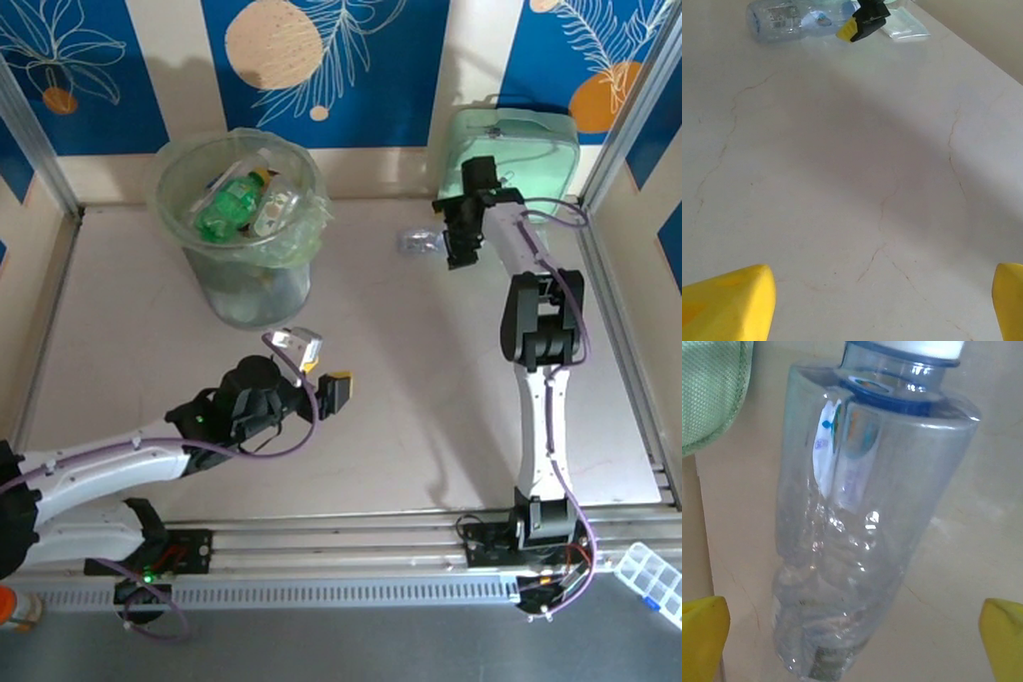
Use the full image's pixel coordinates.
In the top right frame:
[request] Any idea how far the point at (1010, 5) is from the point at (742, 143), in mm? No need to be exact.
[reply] 581 millimetres
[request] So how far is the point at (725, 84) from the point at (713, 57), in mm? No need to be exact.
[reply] 54 millimetres
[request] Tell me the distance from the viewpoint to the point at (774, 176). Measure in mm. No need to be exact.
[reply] 311 millimetres
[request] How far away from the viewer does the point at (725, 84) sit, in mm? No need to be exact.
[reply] 374 millimetres
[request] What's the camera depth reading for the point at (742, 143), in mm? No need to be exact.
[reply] 327 millimetres
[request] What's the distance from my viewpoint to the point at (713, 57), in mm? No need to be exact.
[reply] 400 millimetres
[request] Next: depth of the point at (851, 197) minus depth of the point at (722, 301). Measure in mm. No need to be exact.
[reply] 243 millimetres
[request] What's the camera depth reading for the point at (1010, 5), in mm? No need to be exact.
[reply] 590 millimetres
